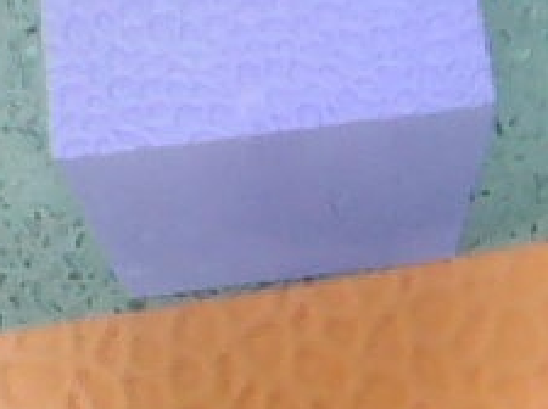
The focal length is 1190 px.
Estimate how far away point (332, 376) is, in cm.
9.4
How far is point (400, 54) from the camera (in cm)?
16.5
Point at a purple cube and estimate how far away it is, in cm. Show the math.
Position in the image: (271, 96)
Endpoints: (48, 58), (480, 26)
Apparent span = sqrt((480 - 48)^2 + (58 - 26)^2) = 433 px
True span ≈ 6.0 cm
Depth = focal length * true span / apparent span = 1190 * 6.0 / 433 = 16.5 cm
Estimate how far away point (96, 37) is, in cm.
16.8
